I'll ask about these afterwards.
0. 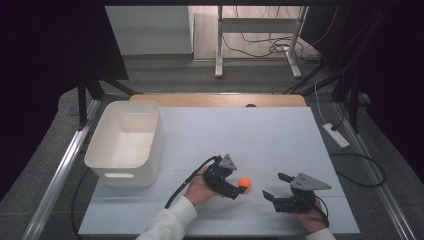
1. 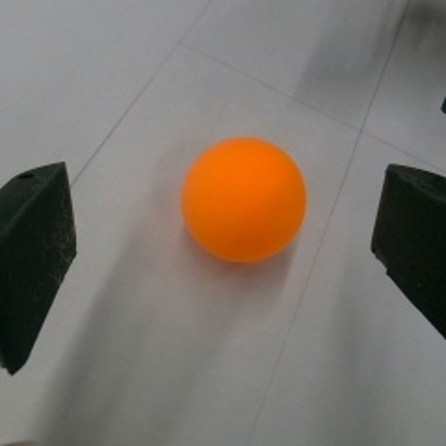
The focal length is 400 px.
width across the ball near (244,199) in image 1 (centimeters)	4
